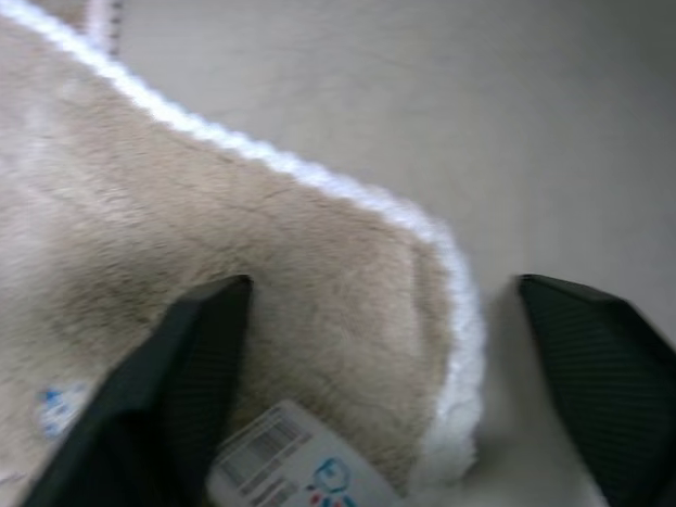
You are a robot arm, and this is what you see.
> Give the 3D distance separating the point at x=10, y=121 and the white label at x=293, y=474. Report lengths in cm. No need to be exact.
12 cm
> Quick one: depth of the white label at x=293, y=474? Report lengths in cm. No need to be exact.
8 cm
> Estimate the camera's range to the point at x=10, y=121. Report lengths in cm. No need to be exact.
12 cm
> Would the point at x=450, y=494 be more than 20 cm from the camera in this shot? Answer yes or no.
No
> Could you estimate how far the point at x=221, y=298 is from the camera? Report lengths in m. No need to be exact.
0.08 m
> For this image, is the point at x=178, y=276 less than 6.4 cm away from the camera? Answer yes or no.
No
